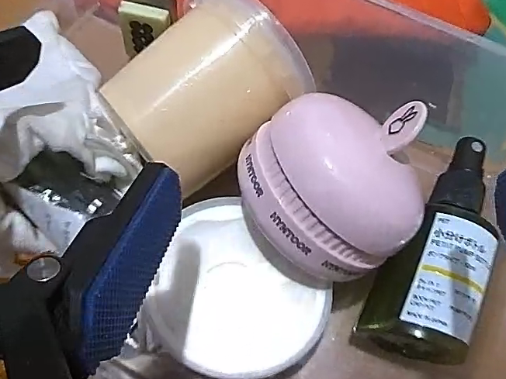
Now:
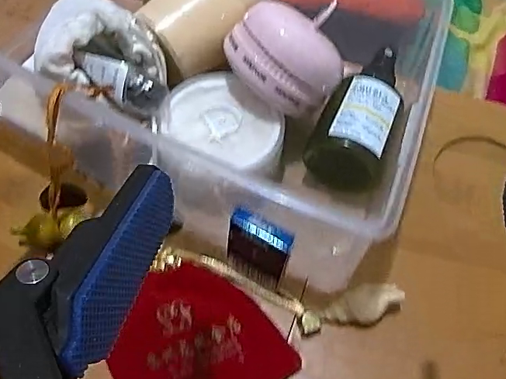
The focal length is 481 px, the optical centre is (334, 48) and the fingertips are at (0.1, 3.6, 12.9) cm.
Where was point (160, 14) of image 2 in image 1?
[139, 97]
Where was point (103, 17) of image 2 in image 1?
[41, 130]
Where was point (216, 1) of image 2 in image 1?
[225, 77]
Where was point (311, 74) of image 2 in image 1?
[372, 235]
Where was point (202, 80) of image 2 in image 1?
[206, 207]
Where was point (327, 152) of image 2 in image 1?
[393, 338]
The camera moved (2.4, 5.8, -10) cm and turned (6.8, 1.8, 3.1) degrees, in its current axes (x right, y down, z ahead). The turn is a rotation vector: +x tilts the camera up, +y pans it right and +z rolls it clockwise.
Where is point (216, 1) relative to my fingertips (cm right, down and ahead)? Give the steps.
In image 1: (225, 77)
Lens distortion: small
Corrected for the turn = (225, 77) rotated by (-6.8, -1.8, -3.1) degrees = (211, 142)
Parallax in y = 142 − 1 = 141 px
Pixels from centre = 142 − 48 = 94 px
Depth = (focal length × move down − pixels from centre × move ahead) / parallax = (481 × 5.8 − 94 × (-10)) / 141 = (2789.8 − (-940)) / 141 = 3729.8 / 141 = 26.5 cm
Right of the camera ≈ -6.7 cm
Down from the camera ≈ -2.6 cm
Offset = (right, down, depth) − fingertips = (-6.7, -2.6, 26.5) − (0.1, 3.6, 12.9) = (-6.8, -6.2, 13.6) cm
Between the fingers? no
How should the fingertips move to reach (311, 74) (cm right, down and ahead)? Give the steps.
In image 1: (372, 235)
Lens distortion: significant, but it mostly cancels in the depth
Corrected for the turn = (372, 235) rotated by (-6.8, -1.8, -3.1) degrees = (371, 302)
Parallax in y = 302 − 74 = 228 px
Pixels from centre = 302 − 48 = 254 px
Depth = (focal length × move down − pixels from centre × move ahead) / parallax = (481 × 5.8 − 254 × (-10)) / 228 = (2789.8 − (-2540)) / 228 = 5329.8 / 228 = 23.4 cm
Right of the camera = (x − centre x) × depth / focal length = (311 − 334) × 23.4 / 481 = -1.1 cm
Down from the camera = (y − centre y) × depth / focal length = (74 − 48) × 23.4 / 481 = 1.3 cm
Offset = (right, down, depth) − fingertips = (-1.1, 1.3, 23.4) − (0.1, 3.6, 12.9) = (-1.2, -2.3, 10.5) cm
Between the fingers? no
